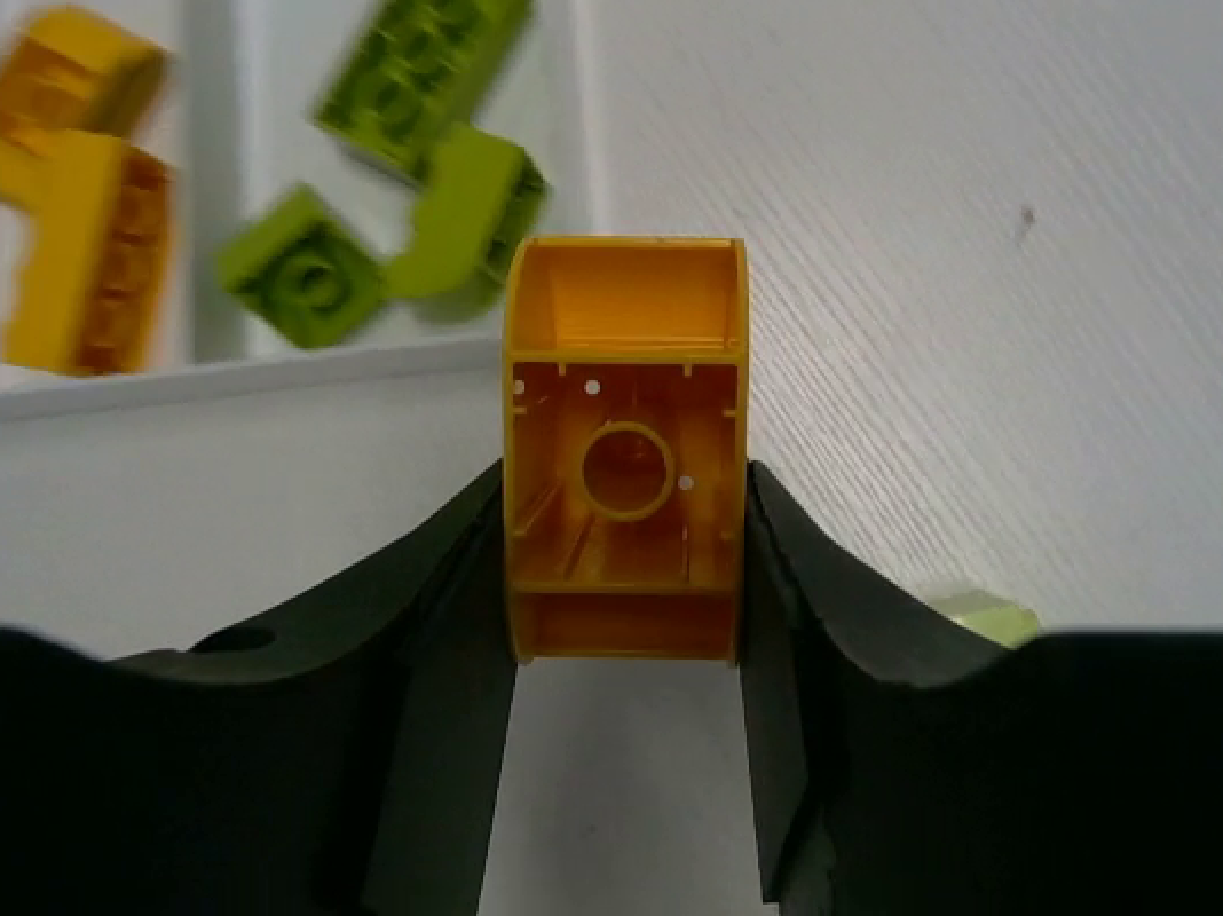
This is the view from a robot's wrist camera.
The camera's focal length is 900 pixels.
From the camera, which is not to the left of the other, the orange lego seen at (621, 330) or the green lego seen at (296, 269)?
The orange lego
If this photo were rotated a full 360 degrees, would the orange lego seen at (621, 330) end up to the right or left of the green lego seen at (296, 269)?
Right
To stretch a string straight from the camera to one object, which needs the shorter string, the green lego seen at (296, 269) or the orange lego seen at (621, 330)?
The orange lego
